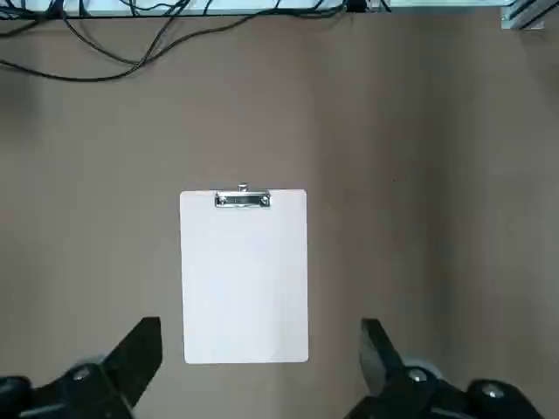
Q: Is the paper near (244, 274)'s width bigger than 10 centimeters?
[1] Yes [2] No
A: 1
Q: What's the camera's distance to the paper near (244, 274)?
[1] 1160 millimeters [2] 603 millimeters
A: 2
